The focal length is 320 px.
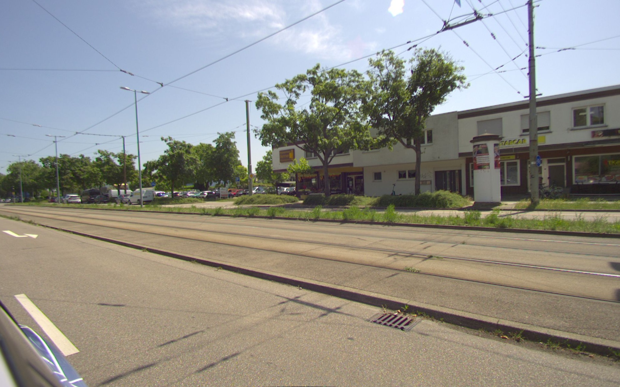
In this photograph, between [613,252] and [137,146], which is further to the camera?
[137,146]

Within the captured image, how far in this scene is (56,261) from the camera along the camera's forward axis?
25.2ft

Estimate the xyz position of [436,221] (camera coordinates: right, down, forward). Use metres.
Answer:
(4.51, 0.95, 11.04)

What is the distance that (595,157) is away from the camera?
25.9 meters

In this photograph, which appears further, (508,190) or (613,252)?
(508,190)

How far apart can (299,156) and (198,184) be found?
49.3 meters

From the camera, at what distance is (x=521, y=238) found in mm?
8189

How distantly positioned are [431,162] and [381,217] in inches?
772

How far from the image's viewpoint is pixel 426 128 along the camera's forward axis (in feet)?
90.9

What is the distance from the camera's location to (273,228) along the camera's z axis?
1238 centimetres

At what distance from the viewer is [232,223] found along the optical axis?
1505 centimetres

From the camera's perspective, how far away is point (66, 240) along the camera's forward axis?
1164cm

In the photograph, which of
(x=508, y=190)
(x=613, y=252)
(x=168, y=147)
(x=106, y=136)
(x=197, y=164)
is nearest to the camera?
(x=613, y=252)

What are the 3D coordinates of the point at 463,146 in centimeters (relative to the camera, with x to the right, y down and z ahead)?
(1276, -362, 2593)

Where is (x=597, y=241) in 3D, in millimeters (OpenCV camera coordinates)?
(6768, 1094, 7454)

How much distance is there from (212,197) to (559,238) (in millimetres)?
45831

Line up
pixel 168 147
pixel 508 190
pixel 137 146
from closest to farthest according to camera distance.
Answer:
pixel 508 190, pixel 137 146, pixel 168 147

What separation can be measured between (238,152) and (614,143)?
129 feet

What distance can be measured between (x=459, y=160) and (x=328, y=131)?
11606 millimetres

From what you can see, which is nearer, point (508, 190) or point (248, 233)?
point (248, 233)

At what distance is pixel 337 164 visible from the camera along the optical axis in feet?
112

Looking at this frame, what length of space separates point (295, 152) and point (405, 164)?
13.1m

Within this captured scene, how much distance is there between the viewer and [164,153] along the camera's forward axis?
46.9 m
